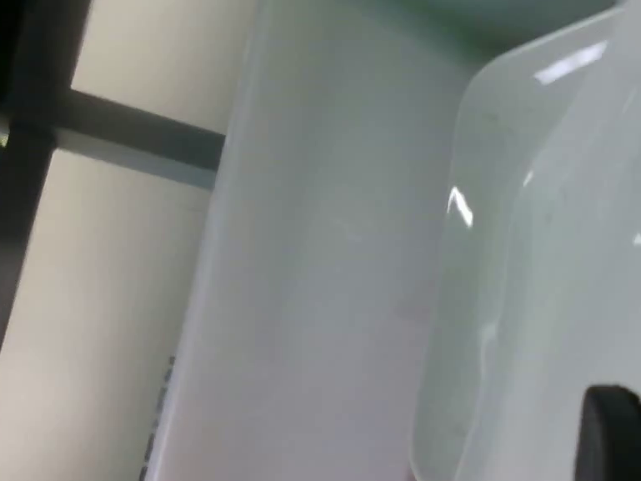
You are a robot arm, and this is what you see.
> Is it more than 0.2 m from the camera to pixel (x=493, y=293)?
yes
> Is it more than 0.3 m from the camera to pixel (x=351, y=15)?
yes
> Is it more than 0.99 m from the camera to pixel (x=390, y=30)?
no
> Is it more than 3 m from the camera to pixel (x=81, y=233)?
no
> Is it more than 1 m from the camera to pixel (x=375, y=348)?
no
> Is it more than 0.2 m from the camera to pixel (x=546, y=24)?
yes
